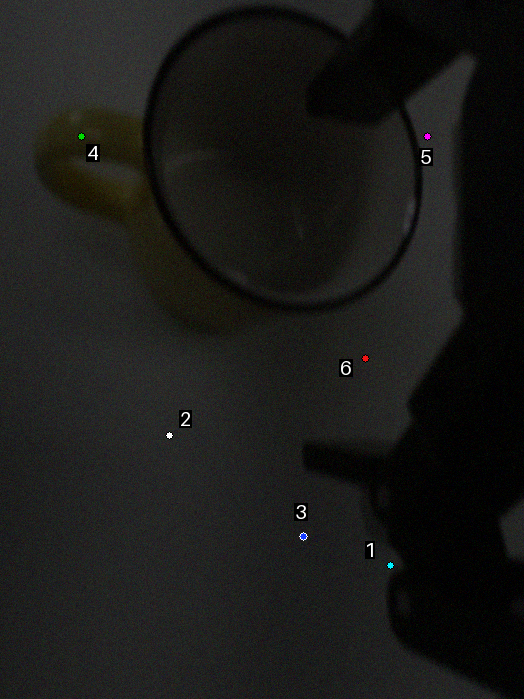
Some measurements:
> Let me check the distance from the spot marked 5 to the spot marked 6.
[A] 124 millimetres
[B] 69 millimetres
A
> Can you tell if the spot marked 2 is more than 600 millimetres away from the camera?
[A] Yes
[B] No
B
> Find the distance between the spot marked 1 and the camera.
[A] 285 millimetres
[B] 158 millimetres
A
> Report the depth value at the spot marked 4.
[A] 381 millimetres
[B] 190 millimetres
B
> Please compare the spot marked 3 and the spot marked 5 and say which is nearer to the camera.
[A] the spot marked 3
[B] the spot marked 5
A
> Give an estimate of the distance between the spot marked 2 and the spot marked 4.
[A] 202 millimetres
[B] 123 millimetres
B
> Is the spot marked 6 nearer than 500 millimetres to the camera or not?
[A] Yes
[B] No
A
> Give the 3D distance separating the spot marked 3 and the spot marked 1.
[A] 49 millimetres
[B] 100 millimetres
A
